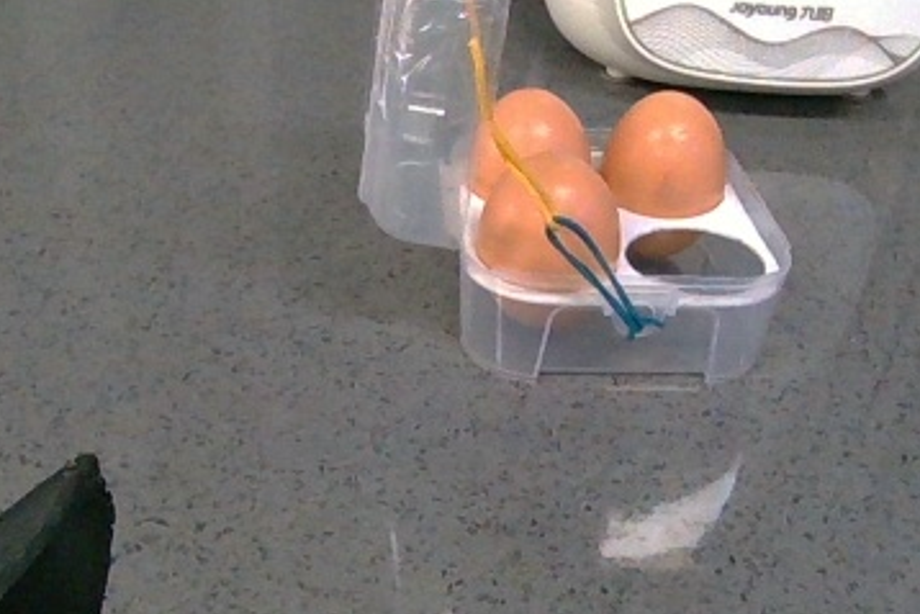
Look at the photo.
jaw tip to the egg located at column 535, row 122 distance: 0.241 meters
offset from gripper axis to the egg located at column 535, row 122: right: 0.023 meters and down: 0.052 meters
